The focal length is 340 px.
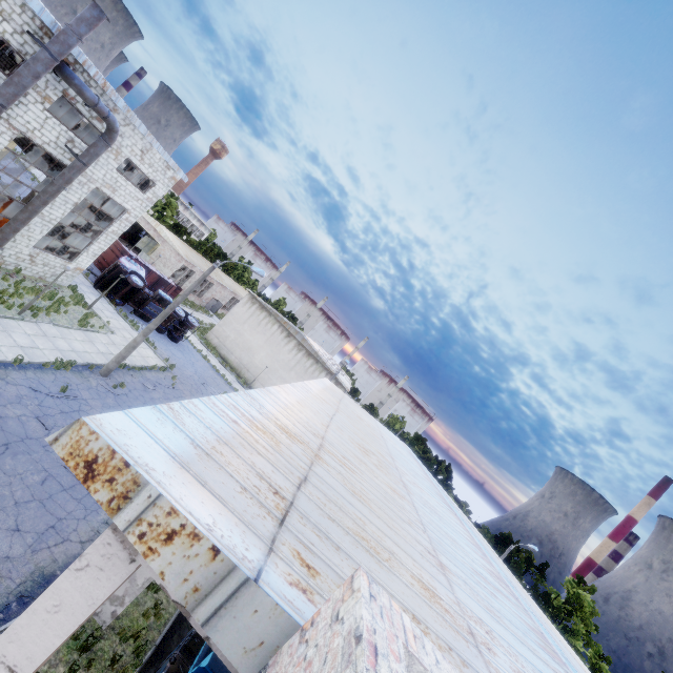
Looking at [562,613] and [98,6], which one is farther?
[562,613]

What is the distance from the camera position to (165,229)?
4472 centimetres

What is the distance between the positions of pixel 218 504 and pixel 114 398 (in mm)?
18751

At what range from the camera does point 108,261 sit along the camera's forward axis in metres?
30.9

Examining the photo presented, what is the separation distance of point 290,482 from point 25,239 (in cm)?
2381

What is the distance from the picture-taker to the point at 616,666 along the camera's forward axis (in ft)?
259

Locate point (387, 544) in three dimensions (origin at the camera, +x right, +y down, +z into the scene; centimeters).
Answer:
(67, 271, 439)

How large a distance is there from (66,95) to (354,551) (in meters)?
22.0

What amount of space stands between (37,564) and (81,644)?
2.43 metres

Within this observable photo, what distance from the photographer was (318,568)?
110 inches

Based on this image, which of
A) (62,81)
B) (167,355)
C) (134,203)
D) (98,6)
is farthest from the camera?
(167,355)

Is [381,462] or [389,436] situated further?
[389,436]

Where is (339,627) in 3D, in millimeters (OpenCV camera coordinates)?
(14, 1528, 1769)

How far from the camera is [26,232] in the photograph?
18.8 meters

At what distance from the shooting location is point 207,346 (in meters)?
39.4

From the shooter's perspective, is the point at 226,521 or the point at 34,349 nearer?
the point at 226,521

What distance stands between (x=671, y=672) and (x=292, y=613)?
131310 mm

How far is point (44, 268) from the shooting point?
21.2 m

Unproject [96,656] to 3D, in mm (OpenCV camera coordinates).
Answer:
(-6187, 8244, 8664)

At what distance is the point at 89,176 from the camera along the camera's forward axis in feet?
62.5

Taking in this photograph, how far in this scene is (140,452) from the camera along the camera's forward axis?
8.06 ft

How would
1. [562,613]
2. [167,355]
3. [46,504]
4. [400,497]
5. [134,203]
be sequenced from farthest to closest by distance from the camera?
1. [562,613]
2. [167,355]
3. [134,203]
4. [46,504]
5. [400,497]

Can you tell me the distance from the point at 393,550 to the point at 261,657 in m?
2.67
